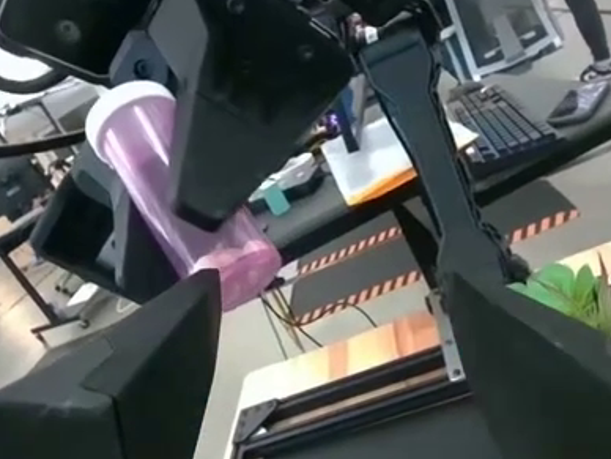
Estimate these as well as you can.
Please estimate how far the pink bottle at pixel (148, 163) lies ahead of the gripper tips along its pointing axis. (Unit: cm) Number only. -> 1.6
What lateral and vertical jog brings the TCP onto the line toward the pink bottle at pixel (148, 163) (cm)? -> 4.3 to the left / 2.4 up
